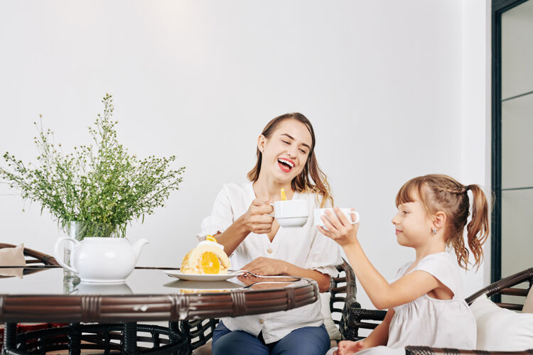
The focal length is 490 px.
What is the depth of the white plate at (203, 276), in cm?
119.7
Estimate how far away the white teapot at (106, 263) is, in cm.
108.6
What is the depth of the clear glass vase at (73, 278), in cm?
135.3
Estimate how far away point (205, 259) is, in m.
1.24
